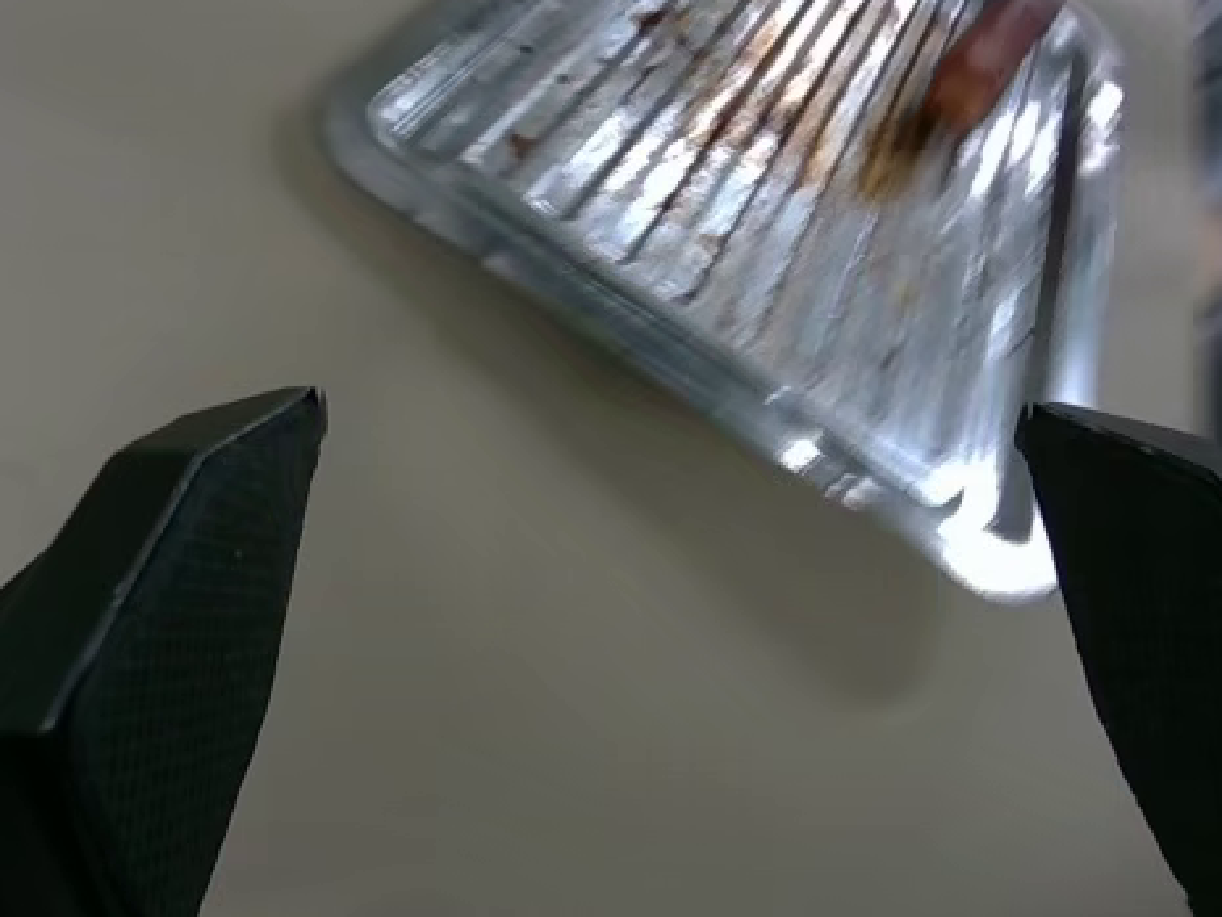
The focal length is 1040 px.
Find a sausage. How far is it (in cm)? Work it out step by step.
Position in the image: (968, 82)
Opposite edges: (960, 35), (1014, 73)
Span in pixels = √((1014 - 960)² + (73 - 35)²) = 66 px
True span ≈ 1.8 cm
Distance from the camera = focal length × true span / span in pixels = 1040 × 1.8 / 66 = 28.4 cm
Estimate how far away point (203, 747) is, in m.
0.07
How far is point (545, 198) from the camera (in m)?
0.19
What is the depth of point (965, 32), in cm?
28.3
